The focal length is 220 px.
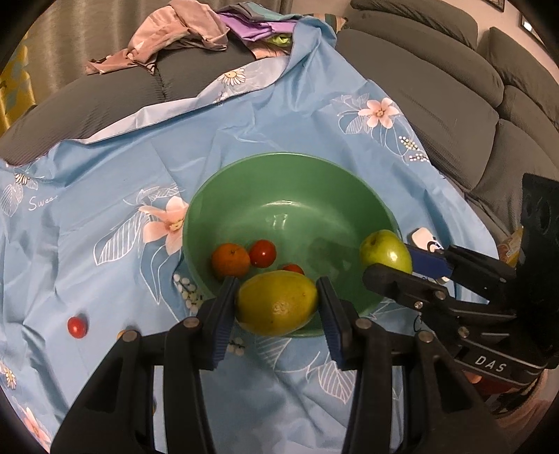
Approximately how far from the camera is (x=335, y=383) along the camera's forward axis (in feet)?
0.542

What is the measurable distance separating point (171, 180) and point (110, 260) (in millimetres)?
153

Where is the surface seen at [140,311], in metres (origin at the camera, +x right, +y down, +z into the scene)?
(-0.156, 0.093, 0.189)

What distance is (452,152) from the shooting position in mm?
444

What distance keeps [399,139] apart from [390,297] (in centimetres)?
48.2

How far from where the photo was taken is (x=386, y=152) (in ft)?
1.445

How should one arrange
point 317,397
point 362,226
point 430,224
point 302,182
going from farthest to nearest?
point 430,224 → point 302,182 → point 362,226 → point 317,397

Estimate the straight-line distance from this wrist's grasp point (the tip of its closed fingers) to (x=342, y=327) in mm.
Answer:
62

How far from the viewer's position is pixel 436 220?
1.046 ft

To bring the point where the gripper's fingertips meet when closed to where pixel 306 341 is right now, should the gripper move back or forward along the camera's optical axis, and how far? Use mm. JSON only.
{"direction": "forward", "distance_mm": 62}

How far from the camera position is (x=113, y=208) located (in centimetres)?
25.8

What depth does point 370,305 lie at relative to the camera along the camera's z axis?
14.7cm

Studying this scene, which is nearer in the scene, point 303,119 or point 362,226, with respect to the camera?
point 362,226

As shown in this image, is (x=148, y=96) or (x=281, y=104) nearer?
(x=148, y=96)

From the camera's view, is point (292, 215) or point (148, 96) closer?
point (292, 215)

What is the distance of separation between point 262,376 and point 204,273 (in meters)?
0.106

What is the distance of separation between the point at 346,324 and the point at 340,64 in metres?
0.684

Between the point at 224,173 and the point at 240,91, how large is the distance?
349mm

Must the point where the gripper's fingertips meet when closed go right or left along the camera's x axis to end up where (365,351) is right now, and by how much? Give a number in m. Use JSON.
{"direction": "right", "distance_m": 0.029}

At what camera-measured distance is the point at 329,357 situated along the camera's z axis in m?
0.183

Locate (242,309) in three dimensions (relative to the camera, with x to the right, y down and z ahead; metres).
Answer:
(-0.018, 0.038, 0.094)

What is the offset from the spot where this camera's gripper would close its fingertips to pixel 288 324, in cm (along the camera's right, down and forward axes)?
(0.4, 0.9, -3.9)

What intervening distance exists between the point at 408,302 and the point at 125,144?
0.541m

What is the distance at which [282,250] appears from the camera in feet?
0.830

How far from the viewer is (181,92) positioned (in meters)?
0.394

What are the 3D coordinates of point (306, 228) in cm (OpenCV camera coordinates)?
(3.3, 0.0, 27.4)

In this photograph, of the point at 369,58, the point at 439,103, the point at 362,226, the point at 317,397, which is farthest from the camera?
the point at 369,58
